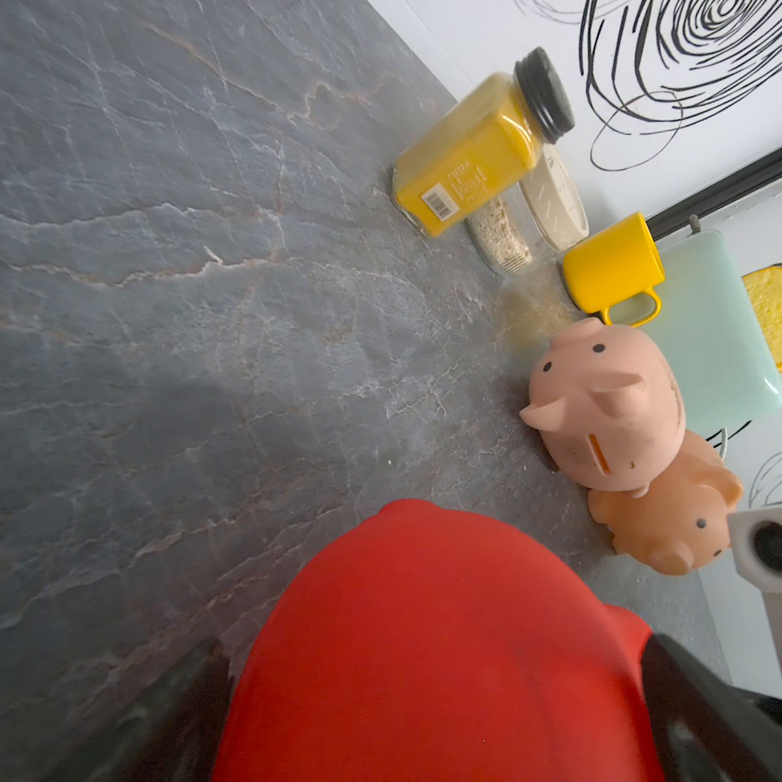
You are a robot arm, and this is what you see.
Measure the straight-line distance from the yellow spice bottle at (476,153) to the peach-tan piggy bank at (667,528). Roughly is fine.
Roughly 28 cm.
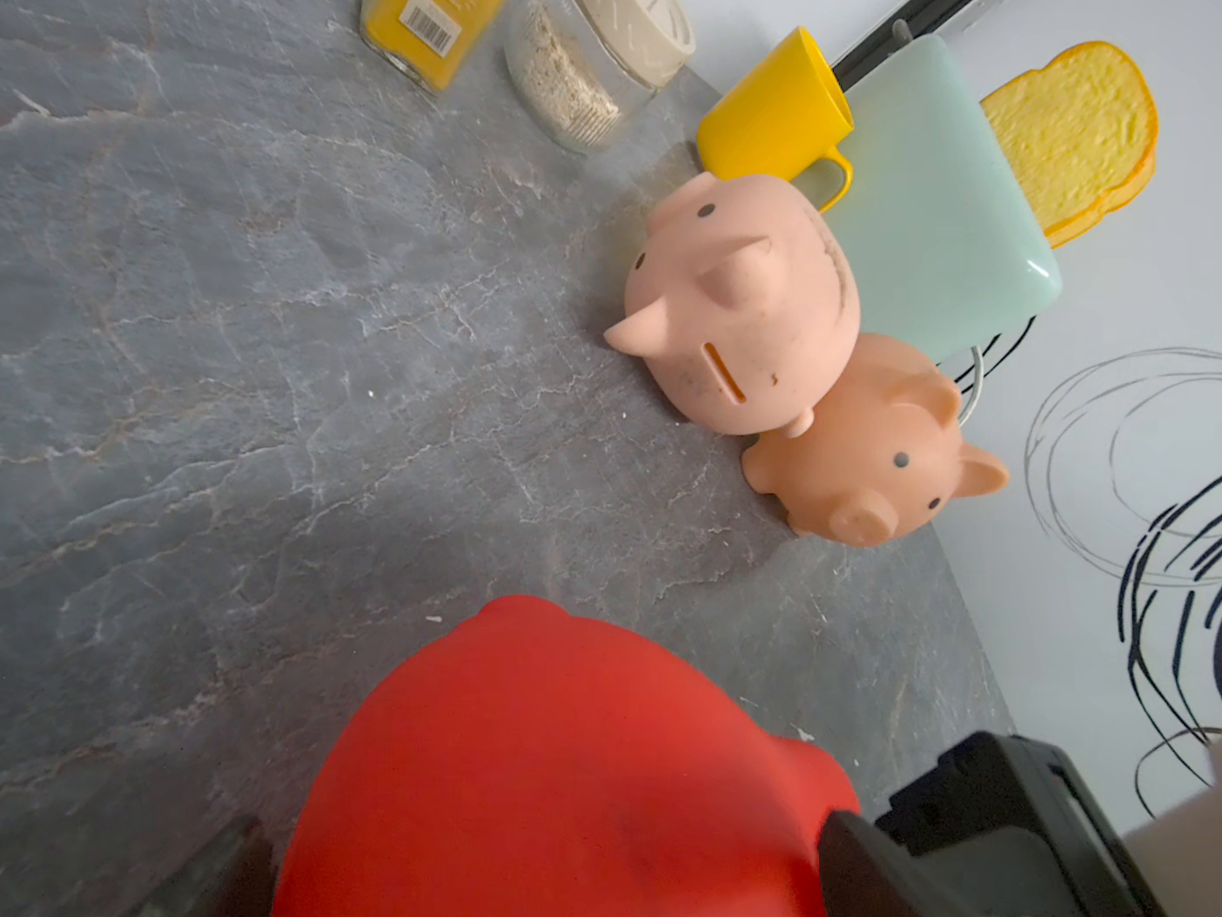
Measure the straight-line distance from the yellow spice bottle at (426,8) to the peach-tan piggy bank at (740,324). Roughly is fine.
Roughly 18 cm.
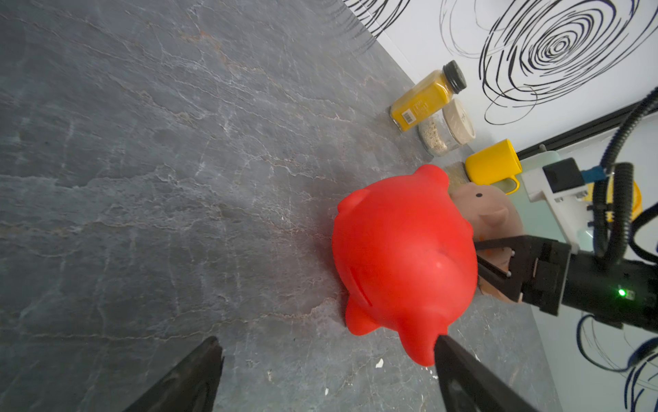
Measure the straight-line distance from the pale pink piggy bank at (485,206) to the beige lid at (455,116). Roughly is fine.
Roughly 16 cm.
